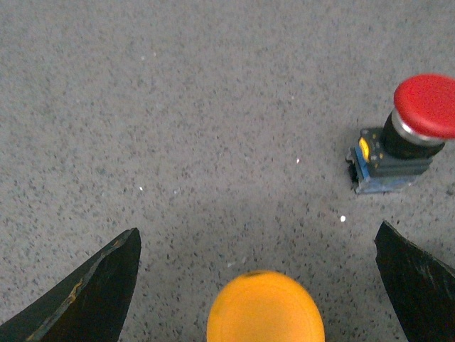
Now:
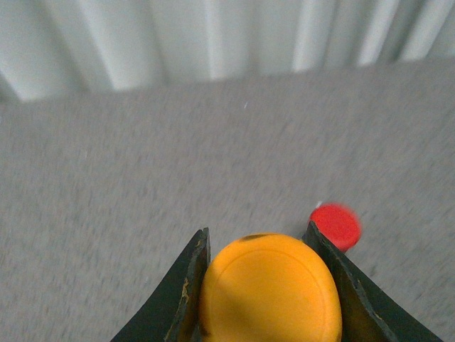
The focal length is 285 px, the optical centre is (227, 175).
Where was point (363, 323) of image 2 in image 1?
on the gripper
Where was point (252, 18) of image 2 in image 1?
out of view
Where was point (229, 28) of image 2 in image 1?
out of view
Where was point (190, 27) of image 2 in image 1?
out of view
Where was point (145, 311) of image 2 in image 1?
on the gripper
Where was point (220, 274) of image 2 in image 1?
moved
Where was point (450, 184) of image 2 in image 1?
out of view
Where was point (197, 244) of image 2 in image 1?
on the gripper
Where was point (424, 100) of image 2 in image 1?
out of view
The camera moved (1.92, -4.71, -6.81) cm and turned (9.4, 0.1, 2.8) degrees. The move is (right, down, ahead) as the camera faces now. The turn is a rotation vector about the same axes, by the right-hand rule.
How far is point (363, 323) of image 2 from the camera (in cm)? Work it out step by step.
Same point in image 1: it moves with the camera, so can't triangulate
Depth ≈ 6.3 cm
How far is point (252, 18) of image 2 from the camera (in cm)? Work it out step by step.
Same point in image 1: out of view, so can't triangulate
Depth ≈ 42.1 cm
